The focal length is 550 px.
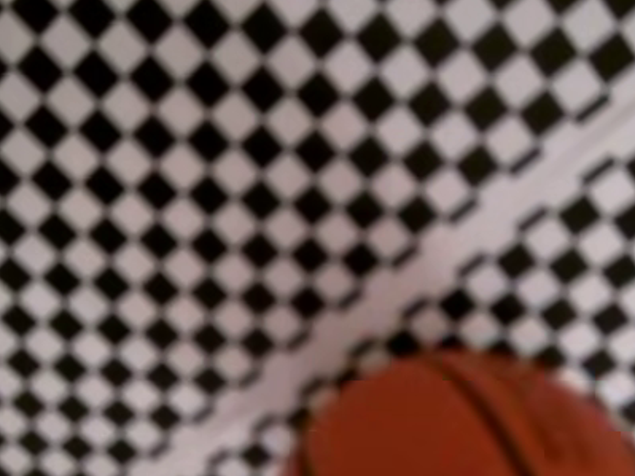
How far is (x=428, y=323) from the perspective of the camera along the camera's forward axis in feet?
0.334

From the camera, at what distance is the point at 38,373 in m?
0.110

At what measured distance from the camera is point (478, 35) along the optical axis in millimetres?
87

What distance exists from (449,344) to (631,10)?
62 millimetres

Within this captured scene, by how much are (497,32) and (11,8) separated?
0.252ft

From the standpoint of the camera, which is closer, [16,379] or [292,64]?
[292,64]

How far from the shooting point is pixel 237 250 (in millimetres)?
100

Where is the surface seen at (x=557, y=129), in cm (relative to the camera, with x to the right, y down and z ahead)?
(3.9, -1.8, 9.0)

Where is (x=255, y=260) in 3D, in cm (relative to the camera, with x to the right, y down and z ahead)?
(-1.1, 0.4, 10.0)

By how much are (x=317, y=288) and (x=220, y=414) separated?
33 mm

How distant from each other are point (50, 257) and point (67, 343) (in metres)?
0.017

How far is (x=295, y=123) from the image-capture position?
0.093 meters

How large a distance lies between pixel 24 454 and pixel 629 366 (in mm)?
122

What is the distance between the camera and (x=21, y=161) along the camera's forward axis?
0.098 meters

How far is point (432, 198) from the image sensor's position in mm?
95

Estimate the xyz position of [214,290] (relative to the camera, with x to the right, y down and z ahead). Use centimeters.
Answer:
(-1.9, 1.0, 10.2)

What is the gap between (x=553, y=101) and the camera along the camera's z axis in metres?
0.089

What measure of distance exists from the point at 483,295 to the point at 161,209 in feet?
0.196

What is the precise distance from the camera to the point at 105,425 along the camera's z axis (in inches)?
4.42

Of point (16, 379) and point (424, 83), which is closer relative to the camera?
point (424, 83)
